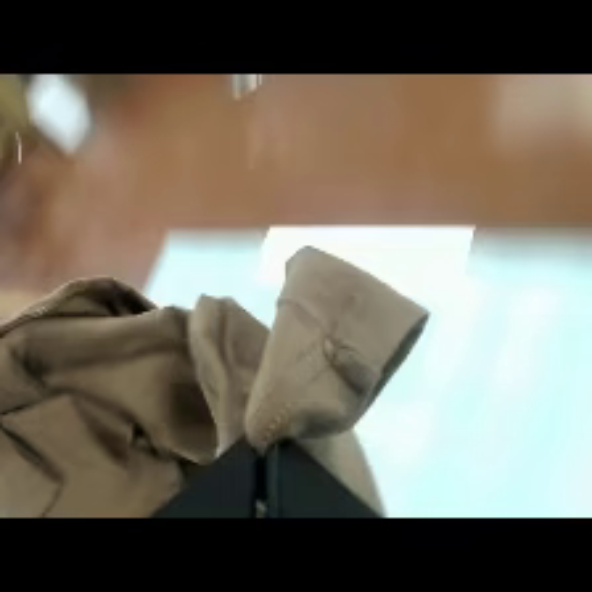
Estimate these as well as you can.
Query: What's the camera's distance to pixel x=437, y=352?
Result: 0.620m.
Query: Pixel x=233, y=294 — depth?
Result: 0.833m.
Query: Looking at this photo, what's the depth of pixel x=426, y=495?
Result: 0.559m.
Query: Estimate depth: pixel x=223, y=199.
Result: 0.953m.
